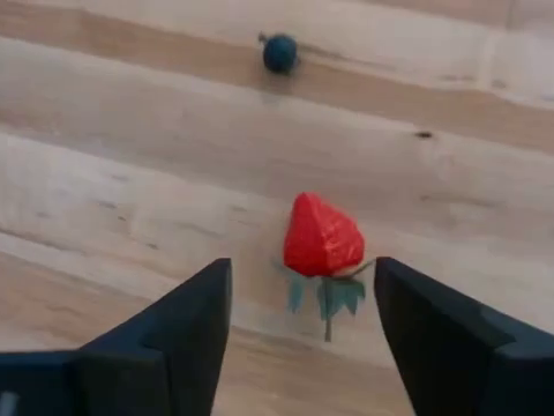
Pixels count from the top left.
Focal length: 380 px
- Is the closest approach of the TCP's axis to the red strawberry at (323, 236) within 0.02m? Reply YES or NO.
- YES
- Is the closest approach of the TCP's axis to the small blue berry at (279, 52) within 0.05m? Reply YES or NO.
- NO
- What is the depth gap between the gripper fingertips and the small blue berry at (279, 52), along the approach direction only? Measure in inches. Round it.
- The small blue berry at (279, 52) is 3in ahead.
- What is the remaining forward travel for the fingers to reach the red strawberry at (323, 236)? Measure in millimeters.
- Looks like 29mm.
